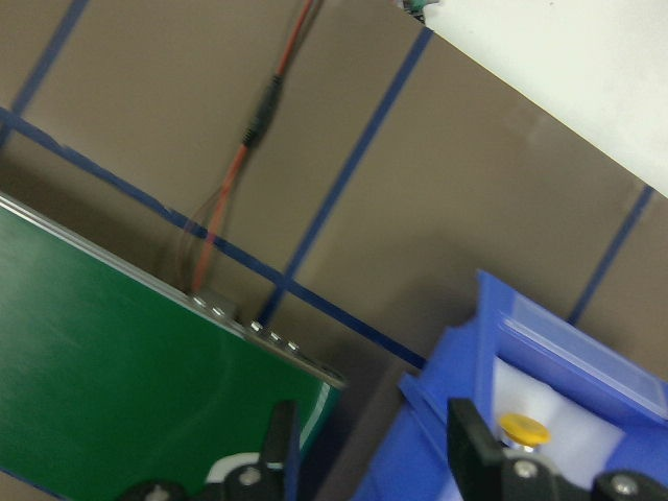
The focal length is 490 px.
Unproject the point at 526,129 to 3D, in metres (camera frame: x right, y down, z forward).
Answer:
(0.162, -0.103, 0.412)

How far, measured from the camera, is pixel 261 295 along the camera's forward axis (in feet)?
1.300

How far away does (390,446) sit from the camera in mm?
393

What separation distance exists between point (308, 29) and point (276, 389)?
27.6 centimetres

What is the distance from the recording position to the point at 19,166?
0.368m

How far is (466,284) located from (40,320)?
0.320m

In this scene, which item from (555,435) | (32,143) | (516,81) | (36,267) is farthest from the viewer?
(516,81)

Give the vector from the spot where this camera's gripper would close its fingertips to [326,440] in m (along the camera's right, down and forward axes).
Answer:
(-0.020, 0.104, 0.251)

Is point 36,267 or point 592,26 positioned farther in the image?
point 592,26

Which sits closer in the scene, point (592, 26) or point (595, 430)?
point (595, 430)

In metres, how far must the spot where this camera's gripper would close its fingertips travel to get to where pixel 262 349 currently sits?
0.179

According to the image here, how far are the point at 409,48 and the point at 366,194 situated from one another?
124 millimetres

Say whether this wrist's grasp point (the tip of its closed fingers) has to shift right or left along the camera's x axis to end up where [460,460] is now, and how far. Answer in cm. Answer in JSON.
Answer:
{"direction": "right", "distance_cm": 2.4}

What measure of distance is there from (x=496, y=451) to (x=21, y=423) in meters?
0.318

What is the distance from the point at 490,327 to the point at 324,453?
0.600ft

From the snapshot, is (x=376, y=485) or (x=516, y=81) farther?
(x=516, y=81)

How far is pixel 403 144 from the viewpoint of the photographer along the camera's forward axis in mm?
401

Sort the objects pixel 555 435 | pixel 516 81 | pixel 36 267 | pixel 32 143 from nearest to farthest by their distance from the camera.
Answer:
1. pixel 36 267
2. pixel 32 143
3. pixel 555 435
4. pixel 516 81

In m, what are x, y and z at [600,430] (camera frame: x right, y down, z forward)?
(0.224, 0.153, 0.410)

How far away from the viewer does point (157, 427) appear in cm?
32.6

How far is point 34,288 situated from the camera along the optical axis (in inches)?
12.21

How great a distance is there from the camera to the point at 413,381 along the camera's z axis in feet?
1.283

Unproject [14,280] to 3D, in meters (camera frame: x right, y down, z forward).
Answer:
(-0.205, 0.019, 0.308)

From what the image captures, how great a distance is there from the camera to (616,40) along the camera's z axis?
1.584ft

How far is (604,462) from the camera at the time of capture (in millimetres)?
414

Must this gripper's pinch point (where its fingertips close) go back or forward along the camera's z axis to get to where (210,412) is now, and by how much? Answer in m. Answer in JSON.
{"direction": "forward", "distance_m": 0.169}

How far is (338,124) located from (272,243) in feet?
0.362
